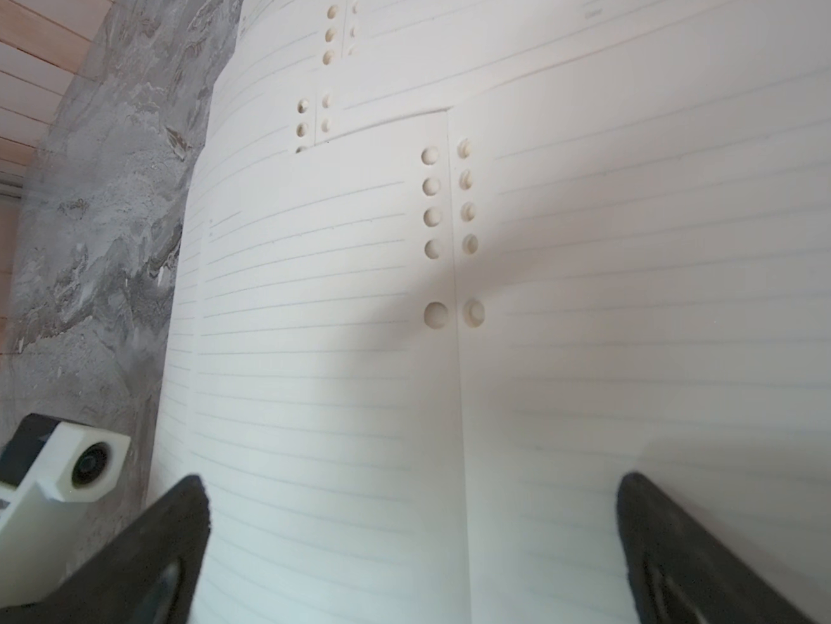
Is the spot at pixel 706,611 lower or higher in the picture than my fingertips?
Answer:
Lower.
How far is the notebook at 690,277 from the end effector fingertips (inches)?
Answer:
Roughly 3.0 inches.
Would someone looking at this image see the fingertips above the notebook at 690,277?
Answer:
No.
